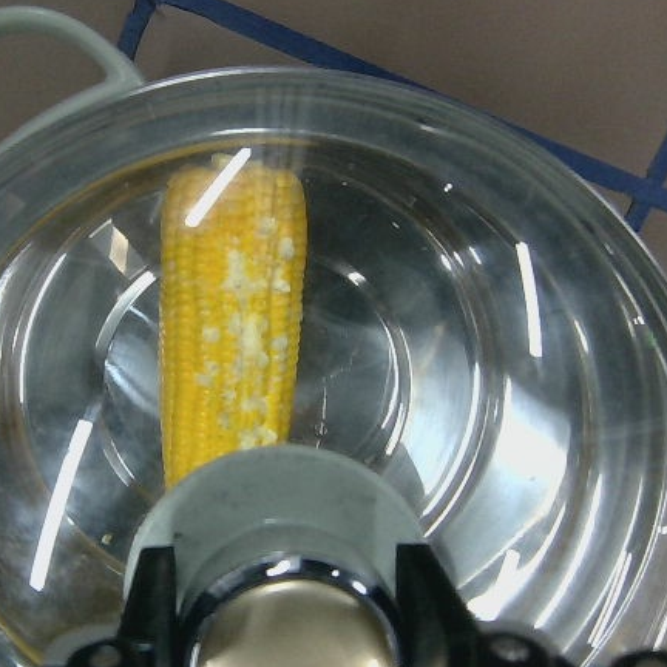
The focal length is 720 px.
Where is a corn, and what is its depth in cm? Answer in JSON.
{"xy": [233, 226], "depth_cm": 22.7}
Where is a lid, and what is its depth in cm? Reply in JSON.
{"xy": [501, 357], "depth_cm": 26.7}
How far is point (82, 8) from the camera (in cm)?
29.7
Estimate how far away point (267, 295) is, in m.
0.234
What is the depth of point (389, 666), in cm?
13.0
